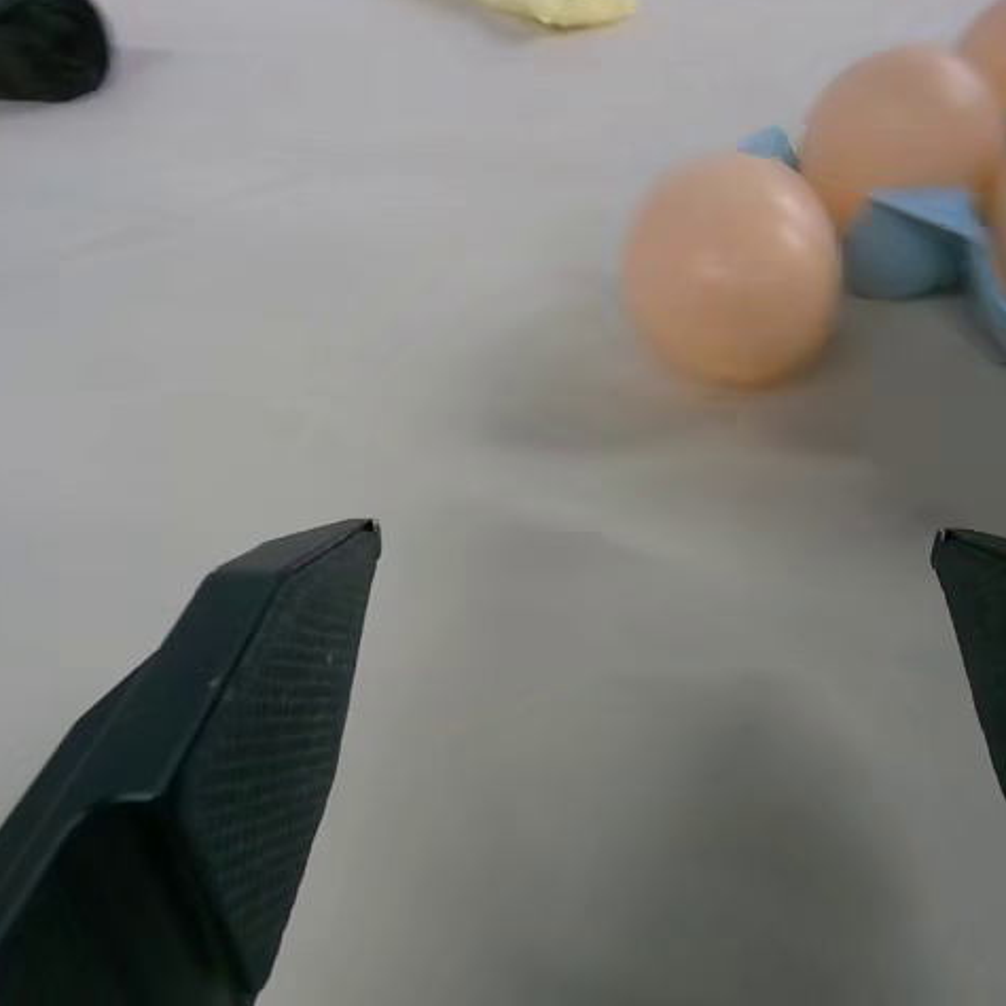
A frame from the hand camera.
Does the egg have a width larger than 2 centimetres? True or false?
True
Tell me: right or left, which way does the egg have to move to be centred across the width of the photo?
Left
